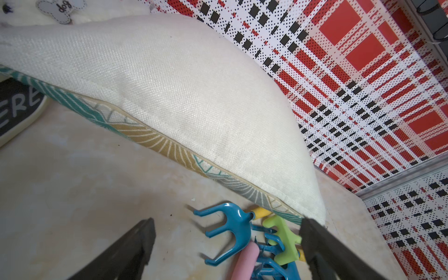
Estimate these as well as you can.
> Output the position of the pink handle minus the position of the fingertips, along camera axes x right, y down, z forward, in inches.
(1.0, 4.7, 5.0)
